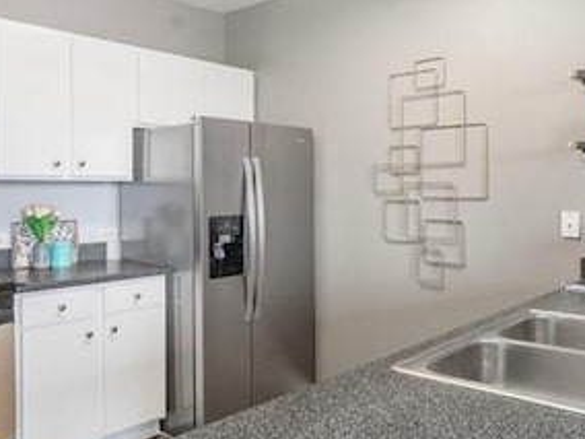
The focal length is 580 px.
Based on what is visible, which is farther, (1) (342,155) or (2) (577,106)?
(1) (342,155)

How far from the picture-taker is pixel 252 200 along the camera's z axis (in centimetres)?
314

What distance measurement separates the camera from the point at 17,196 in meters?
3.10

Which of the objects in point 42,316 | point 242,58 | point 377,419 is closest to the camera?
point 377,419

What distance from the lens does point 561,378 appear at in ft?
5.15

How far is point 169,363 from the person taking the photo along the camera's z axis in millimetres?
3143

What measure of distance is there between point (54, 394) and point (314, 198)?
1697 mm

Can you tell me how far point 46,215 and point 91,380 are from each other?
881mm

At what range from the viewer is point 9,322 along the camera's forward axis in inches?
98.1

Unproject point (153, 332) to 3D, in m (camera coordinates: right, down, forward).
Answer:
(-0.70, 0.57, 3.05)

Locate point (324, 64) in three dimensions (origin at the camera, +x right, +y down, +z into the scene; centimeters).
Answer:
(20, -93, 344)

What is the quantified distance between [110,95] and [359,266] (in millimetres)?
1635

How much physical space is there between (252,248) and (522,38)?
1.71 meters

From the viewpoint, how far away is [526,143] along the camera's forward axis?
2.61 m

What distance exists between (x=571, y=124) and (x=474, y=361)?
1.41m

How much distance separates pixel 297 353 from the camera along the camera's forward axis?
3.43 m

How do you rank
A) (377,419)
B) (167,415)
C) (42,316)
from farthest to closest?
(167,415) > (42,316) > (377,419)

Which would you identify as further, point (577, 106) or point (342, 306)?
point (342, 306)

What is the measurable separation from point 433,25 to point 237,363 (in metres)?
2.04

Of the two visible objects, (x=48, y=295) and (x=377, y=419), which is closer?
(x=377, y=419)

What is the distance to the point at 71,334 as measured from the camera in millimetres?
2738

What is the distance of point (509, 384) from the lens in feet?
5.36

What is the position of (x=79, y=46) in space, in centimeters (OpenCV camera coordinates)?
(-106, -87, 299)
